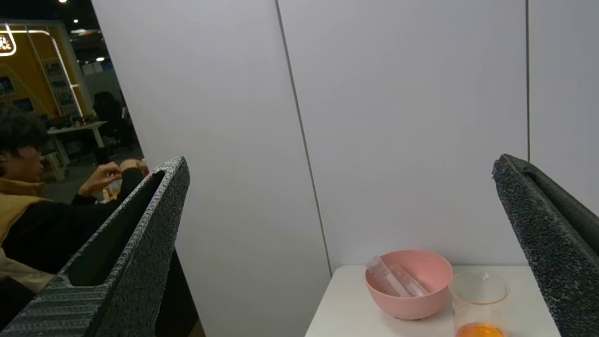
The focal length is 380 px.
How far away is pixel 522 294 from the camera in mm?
627

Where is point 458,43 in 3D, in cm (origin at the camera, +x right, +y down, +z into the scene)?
(25.6, -20.2, 61.2)

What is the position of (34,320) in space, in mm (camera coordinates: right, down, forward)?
(-46, 26, 67)

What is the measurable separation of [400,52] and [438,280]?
0.40 meters

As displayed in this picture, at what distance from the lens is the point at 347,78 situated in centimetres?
69.0

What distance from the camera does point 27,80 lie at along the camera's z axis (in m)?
3.69

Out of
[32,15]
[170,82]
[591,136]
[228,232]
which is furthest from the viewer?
[32,15]

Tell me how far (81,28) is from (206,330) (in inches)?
155.76

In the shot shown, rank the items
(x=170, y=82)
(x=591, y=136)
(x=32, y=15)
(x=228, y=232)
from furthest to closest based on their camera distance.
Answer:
(x=32, y=15) → (x=228, y=232) → (x=170, y=82) → (x=591, y=136)

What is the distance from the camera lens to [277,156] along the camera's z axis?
789mm

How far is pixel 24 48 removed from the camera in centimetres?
369.8

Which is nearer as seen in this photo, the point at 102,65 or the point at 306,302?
the point at 306,302

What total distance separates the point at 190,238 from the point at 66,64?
377.4cm

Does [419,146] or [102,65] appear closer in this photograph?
[419,146]

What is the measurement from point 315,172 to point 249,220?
20.6 cm

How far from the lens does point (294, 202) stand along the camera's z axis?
2.692 ft

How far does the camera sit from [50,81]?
12.505 feet

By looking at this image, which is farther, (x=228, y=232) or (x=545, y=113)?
(x=228, y=232)

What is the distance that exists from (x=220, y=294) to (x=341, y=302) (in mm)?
406

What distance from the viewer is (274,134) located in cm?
77.3

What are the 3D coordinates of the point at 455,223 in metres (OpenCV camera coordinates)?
(0.302, 0.106, 0.726)

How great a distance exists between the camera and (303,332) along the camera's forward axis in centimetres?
96.4

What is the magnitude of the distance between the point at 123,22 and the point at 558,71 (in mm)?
792
